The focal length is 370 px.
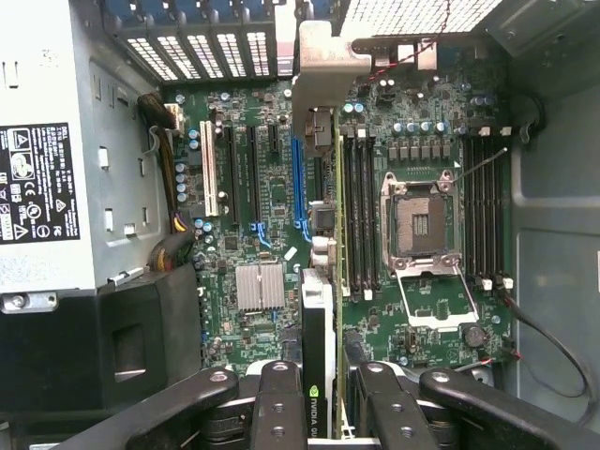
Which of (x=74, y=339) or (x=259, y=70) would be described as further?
(x=259, y=70)

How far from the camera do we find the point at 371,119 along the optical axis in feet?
1.142

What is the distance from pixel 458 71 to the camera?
1.145ft

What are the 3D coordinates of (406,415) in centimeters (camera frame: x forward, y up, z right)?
(7.9, -4.0, 2.3)

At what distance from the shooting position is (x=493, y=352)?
0.369m

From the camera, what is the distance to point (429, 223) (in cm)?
35.4

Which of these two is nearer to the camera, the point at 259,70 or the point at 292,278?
the point at 259,70

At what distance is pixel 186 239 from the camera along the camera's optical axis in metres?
0.290

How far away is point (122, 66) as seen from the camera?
0.260 metres

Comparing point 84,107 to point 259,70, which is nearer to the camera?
point 84,107

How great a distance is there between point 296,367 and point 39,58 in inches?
8.33

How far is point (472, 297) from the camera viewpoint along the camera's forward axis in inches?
14.25

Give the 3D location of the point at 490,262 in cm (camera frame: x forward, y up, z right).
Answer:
(35.6, -3.1, 18.6)

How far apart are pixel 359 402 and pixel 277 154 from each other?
0.277 m

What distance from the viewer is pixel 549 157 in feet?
1.016

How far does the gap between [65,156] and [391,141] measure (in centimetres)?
26.7

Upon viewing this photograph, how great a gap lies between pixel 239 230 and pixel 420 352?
215 millimetres

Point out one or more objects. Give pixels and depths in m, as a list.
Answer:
- gpu (316, 320): 0.126 m
- board (426, 309): 0.362 m
